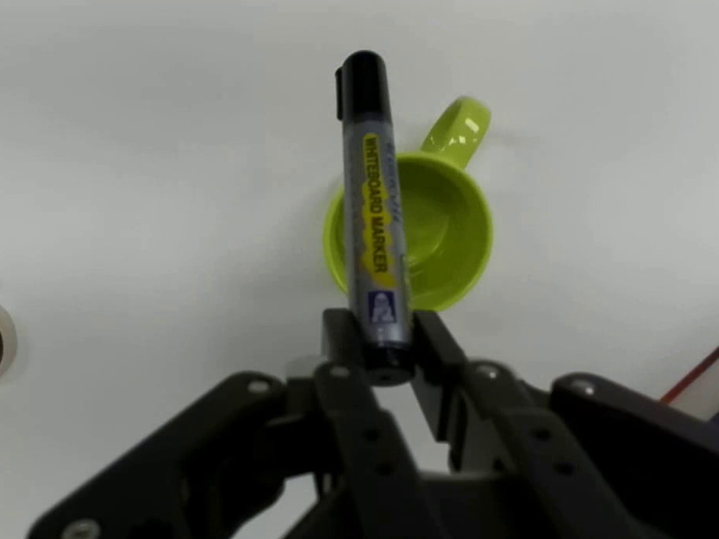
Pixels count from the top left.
[INFO] the marker located at <373, 207> real width: 2 cm
[INFO] the marker located at <373, 207> camera range: 18 cm
